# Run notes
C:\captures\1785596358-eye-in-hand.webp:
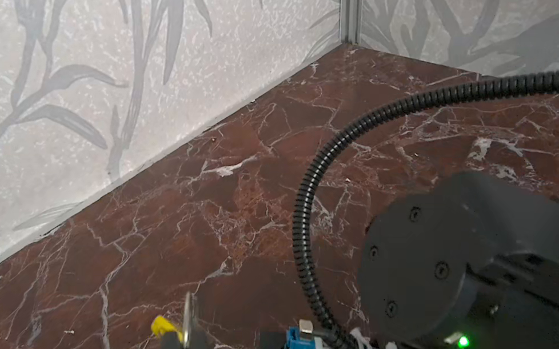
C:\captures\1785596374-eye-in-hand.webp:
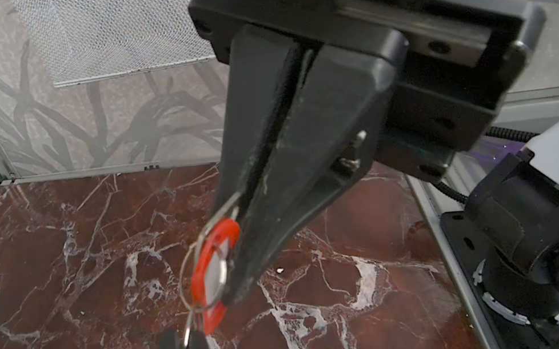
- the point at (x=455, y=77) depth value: 12.8 cm
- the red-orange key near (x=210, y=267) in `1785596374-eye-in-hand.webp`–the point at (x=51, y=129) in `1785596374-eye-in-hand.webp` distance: 68.7 cm
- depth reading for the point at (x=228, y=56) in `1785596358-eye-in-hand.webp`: 67.8 cm
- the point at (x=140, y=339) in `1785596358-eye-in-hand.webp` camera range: 38.0 cm
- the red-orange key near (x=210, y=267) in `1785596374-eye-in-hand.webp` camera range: 11.9 cm
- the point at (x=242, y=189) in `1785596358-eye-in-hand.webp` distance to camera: 53.6 cm
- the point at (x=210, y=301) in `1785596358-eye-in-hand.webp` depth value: 41.3 cm
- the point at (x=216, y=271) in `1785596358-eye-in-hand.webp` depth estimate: 44.0 cm
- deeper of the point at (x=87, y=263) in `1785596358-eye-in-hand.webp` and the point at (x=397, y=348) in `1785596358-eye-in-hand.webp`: the point at (x=87, y=263) in `1785596358-eye-in-hand.webp`
